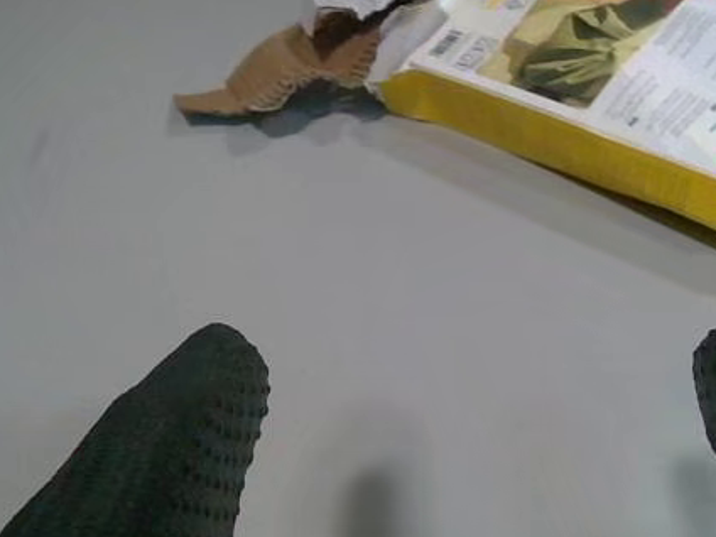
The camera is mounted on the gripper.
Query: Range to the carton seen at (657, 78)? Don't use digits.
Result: twenty-four centimetres
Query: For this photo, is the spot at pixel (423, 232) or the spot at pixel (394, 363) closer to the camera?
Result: the spot at pixel (394, 363)
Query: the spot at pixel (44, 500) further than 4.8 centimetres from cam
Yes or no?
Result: yes
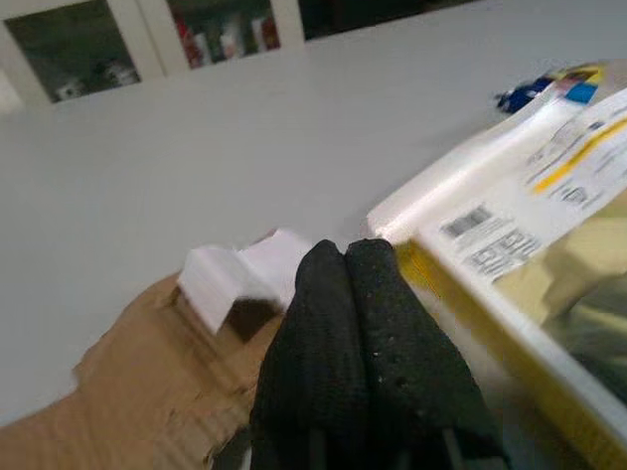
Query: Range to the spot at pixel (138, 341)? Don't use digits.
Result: fifteen centimetres
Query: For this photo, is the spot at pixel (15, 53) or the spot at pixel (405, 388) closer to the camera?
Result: the spot at pixel (405, 388)
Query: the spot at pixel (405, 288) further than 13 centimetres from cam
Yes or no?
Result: no
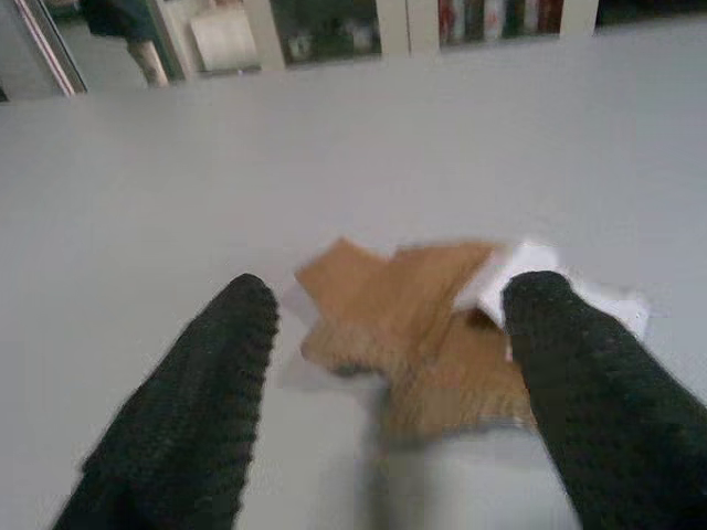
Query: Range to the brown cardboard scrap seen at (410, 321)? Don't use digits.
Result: eighteen centimetres
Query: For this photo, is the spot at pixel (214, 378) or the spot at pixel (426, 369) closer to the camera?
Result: the spot at pixel (214, 378)
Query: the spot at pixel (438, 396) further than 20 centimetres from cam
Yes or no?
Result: no
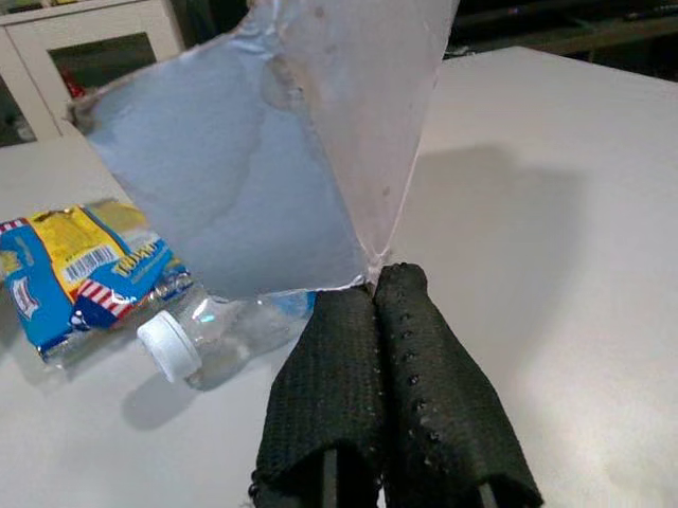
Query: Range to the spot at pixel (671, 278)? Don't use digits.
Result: twenty-one centimetres
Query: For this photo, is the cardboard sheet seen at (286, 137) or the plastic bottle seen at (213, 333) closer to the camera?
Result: the cardboard sheet
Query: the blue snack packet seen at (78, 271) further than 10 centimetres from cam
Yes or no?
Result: yes
